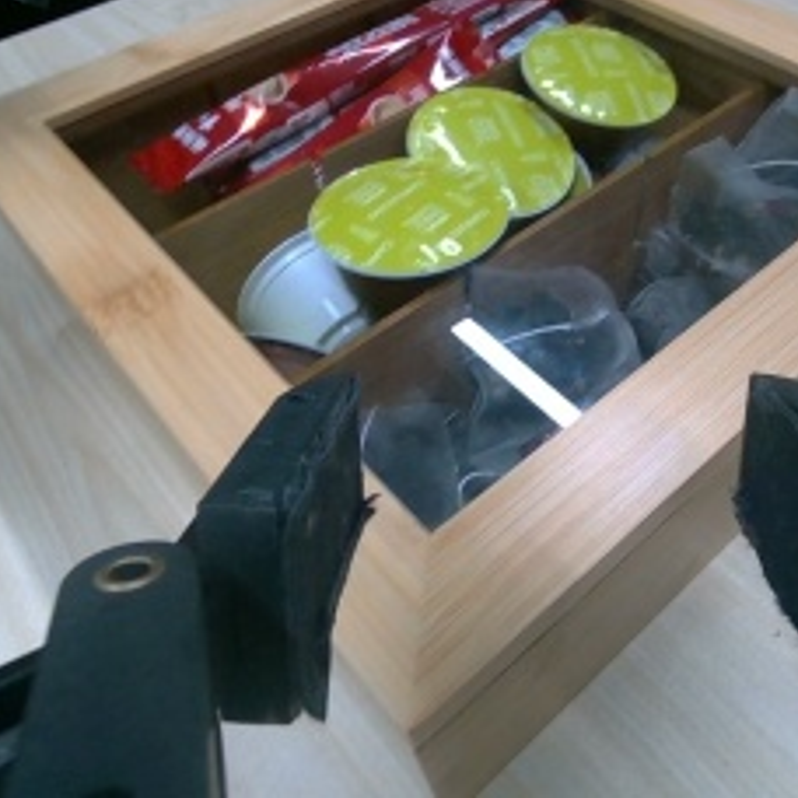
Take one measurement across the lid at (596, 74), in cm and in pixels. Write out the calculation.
Physical span ≈ 5.2 cm
Edge pixels: (523, 54), (674, 97)
Apparent span = √((674 - 523)² + (97 - 54)²) = 157 px
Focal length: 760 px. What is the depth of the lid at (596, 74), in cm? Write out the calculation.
Depth = focal length · physical span / apparent span = 760 · 5.2 / 157 = 25.2 cm
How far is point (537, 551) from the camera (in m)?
0.133
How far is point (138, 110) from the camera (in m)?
0.240
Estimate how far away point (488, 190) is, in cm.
20.8
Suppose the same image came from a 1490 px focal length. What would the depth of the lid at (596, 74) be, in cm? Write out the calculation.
Depth = focal length · physical span / apparent span = 1490 · 5.2 / 157 = 49.4 cm
